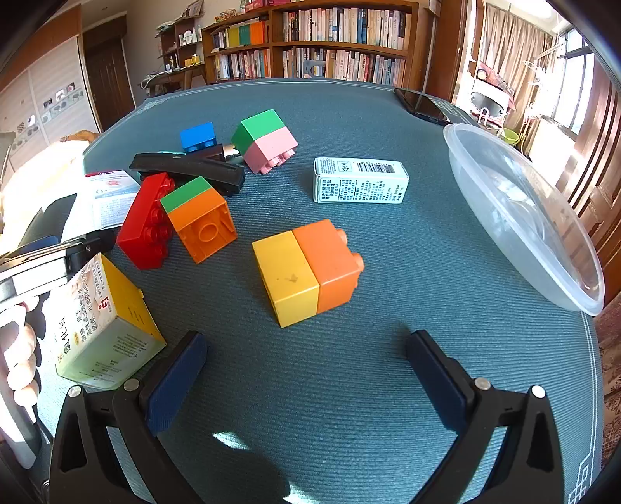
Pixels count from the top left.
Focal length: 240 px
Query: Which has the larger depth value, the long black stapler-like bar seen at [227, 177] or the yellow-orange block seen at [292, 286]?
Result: long black stapler-like bar
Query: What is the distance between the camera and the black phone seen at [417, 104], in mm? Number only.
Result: 295
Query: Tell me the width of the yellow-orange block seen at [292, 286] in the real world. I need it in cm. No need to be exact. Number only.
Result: 2
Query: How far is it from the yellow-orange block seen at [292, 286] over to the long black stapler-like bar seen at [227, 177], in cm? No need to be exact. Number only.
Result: 10
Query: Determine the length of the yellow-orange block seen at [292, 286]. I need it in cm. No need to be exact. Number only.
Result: 4
